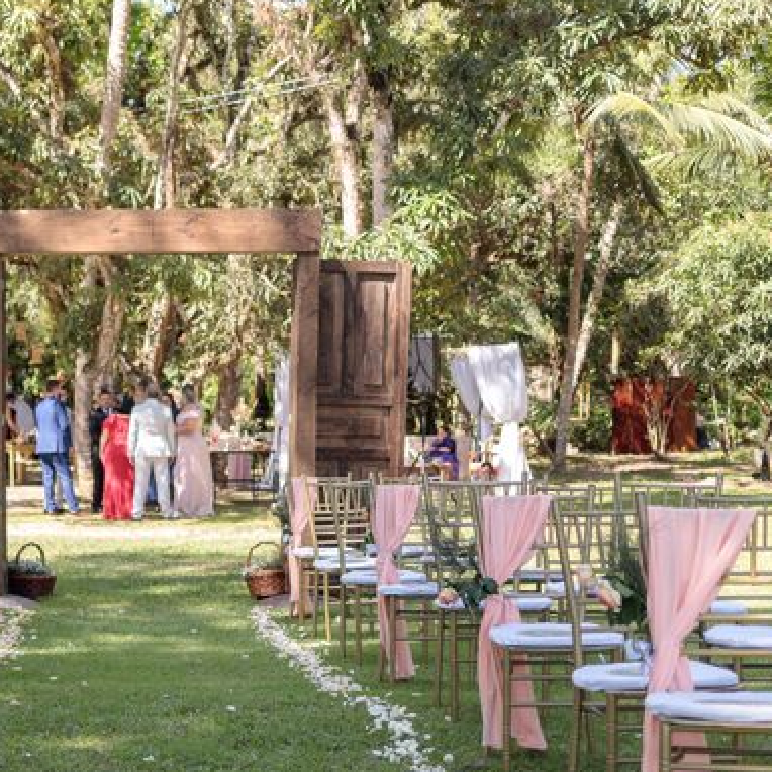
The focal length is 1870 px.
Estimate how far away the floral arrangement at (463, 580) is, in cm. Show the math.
Opposite edges: (468, 544), (468, 610)
True size ≈ 27.3 cm
Apparent size = 610 − 544 = 66 px
Depth = focal length × true size ÷ apparent size = 1870 × 27.3 ÷ 66 = 773.5 cm
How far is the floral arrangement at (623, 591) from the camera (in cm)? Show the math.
Opposite edges: (620, 537), (624, 626)
True size ≈ 27.4 cm
Apparent size = √((624 − 620)² + (626 − 537)²) = 89 px
Depth = focal length × true size ÷ apparent size = 1870 × 27.4 ÷ 89 = 575.7 cm
